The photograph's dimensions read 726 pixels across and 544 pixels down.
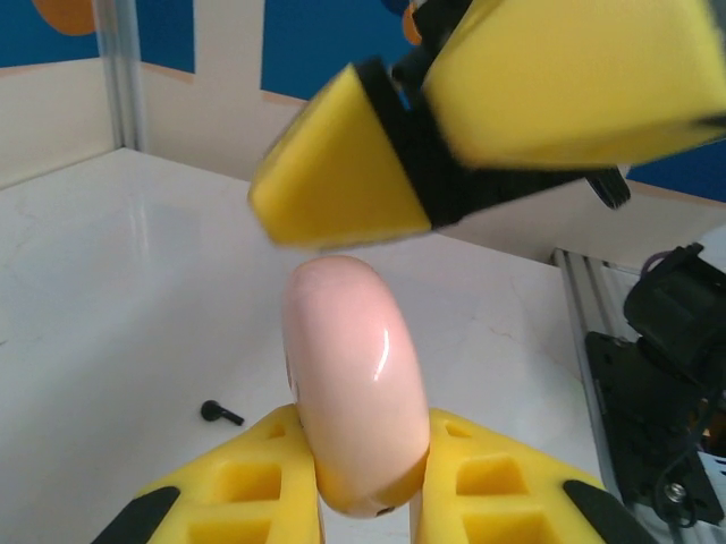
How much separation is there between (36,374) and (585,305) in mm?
567

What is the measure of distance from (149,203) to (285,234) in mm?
552

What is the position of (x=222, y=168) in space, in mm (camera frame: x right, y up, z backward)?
(-242, 173, -761)

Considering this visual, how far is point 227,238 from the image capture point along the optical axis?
54.3 centimetres

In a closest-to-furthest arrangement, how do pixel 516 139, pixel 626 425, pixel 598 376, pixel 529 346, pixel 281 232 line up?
1. pixel 516 139
2. pixel 281 232
3. pixel 626 425
4. pixel 598 376
5. pixel 529 346

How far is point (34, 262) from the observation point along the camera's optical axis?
1.459ft

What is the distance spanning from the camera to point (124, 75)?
27.77 inches

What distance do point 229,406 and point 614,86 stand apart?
33.7cm

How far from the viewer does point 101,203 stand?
1.850 ft

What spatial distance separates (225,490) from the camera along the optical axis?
0.068 m

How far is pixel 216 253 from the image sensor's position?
0.513m

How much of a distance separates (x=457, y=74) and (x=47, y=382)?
1.255ft

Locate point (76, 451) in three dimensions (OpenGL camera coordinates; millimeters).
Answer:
(-188, -120, -289)

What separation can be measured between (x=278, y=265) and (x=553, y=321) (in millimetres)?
321

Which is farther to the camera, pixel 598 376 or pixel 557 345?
pixel 557 345

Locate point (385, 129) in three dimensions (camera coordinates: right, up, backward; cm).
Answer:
(0.6, 4.2, -13.4)

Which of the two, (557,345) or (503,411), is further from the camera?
(557,345)

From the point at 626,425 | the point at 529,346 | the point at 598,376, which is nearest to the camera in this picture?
the point at 626,425

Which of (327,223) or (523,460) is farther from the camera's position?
(327,223)

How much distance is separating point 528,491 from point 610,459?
366 mm

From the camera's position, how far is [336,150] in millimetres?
121

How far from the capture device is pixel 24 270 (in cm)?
43.2

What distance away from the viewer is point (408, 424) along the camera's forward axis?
0.221 feet
